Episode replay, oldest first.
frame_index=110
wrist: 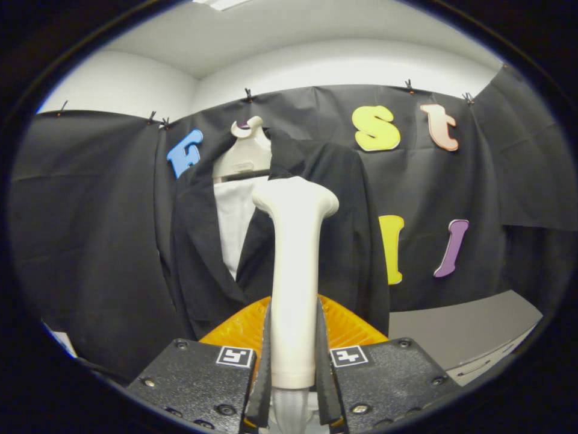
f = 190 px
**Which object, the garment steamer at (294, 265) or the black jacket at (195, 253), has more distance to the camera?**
black jacket

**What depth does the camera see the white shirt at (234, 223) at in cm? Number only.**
30.8

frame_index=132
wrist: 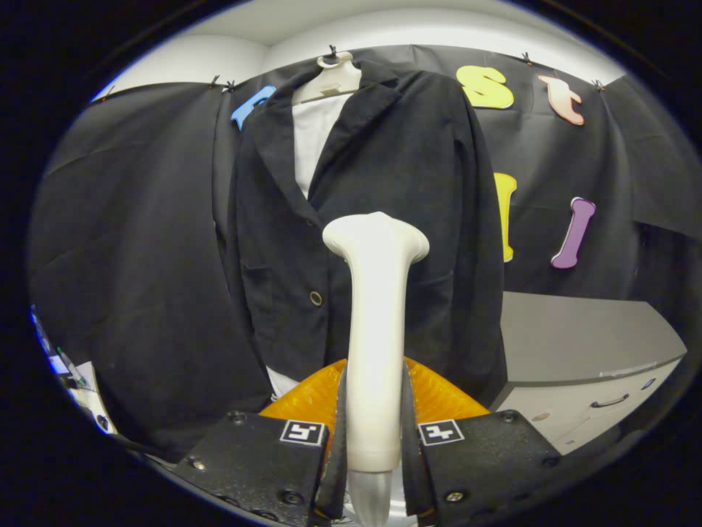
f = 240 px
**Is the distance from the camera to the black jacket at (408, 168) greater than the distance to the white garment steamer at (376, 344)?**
yes

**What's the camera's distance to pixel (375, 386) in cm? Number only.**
10.1

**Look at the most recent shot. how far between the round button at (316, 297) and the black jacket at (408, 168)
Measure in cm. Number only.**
23.6

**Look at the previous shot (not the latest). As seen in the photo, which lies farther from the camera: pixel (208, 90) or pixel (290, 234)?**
pixel (208, 90)

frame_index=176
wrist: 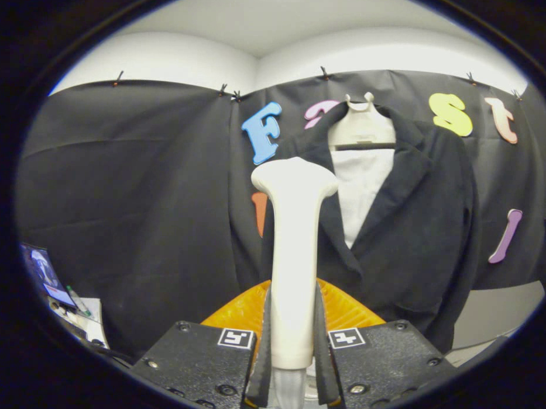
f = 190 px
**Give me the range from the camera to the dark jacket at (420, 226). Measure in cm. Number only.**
22.3

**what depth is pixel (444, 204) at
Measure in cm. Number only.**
20.2

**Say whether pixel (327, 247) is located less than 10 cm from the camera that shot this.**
no

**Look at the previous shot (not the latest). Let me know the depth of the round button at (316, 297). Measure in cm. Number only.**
33.9

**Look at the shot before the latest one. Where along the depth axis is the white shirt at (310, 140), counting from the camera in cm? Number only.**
29.2

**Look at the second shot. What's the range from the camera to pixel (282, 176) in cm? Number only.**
30.6

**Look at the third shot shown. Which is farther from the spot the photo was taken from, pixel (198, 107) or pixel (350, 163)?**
pixel (198, 107)

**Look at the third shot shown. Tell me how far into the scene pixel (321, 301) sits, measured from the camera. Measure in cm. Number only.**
10.0

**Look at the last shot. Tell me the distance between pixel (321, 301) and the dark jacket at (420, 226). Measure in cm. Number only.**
23.4

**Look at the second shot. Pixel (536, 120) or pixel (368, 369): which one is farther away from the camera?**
pixel (536, 120)

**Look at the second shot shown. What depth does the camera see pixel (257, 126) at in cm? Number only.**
31.5

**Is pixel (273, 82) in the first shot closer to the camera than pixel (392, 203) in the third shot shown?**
no

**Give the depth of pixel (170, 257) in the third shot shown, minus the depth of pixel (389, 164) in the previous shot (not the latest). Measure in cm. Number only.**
47.3

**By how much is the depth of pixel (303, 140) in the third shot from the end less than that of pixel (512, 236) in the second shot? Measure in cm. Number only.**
27.8

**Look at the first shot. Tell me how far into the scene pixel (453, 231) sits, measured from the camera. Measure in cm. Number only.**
55.7

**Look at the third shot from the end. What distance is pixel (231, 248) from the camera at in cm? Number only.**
30.6

